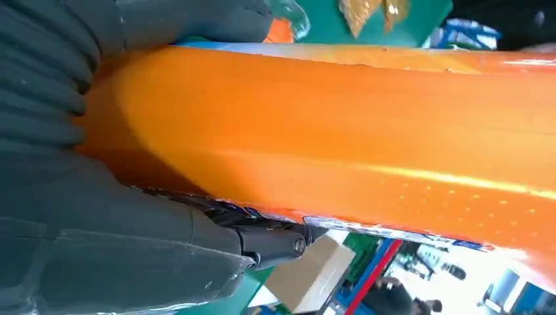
For this photo, is the surface at [294, 23] or the surface at [433, 25] closer to the camera? Tell me briefly.
That would be the surface at [294, 23].
How far back from the lens is the surface at [417, 274], in metres? Tell me briefly.
3.709 m, roughly.
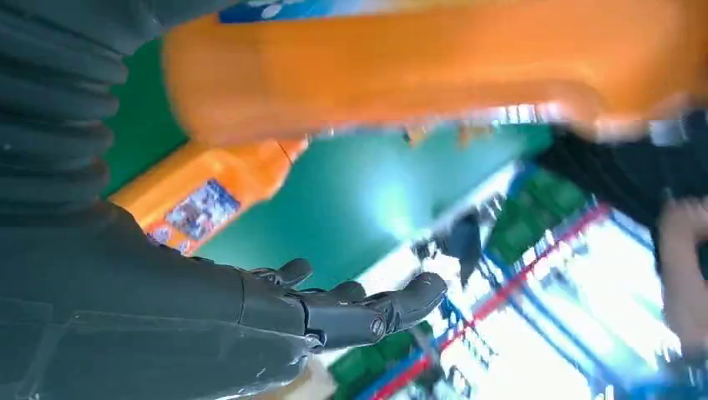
For this photo, is the surface at [339, 140] or the surface at [153, 207] closer to the camera? Tell me briefly.
That would be the surface at [153, 207].
How far back from the lens is the surface at [214, 236], in metres? Tell me briefly.
0.419 m, roughly.
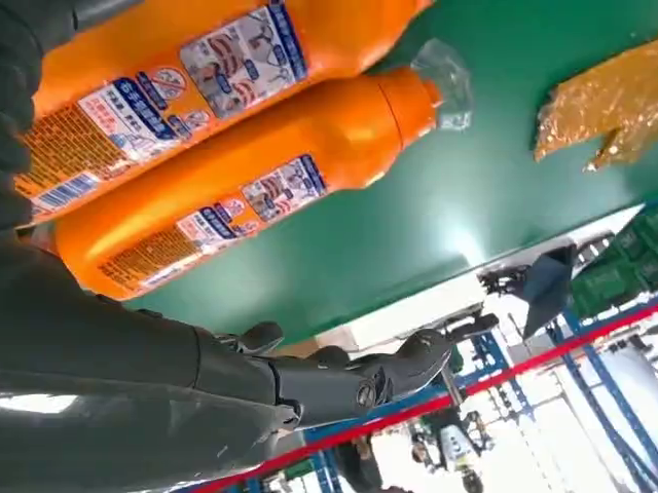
For this photo, is the surface at [167, 293] or the surface at [124, 218] closer to the camera? Tell me briefly.
That would be the surface at [124, 218].
How far back from the lens is the surface at [291, 338], in metres? Tell me briefly.
0.790 m, roughly.
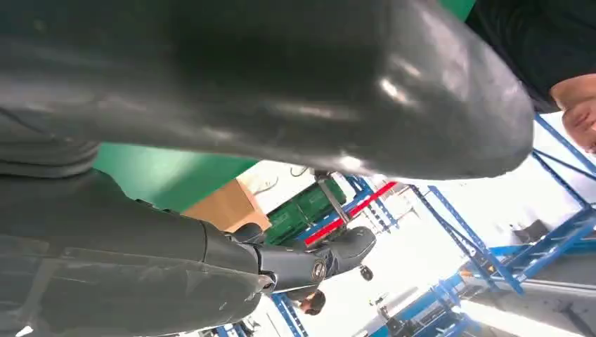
For this photo, is the surface at [114, 149] or the surface at [226, 213] closer to the camera? Tell me briefly.
That would be the surface at [114, 149].
How far back from the lens is the surface at [111, 169], in metres? Tell me briefly.
0.510 m, roughly.
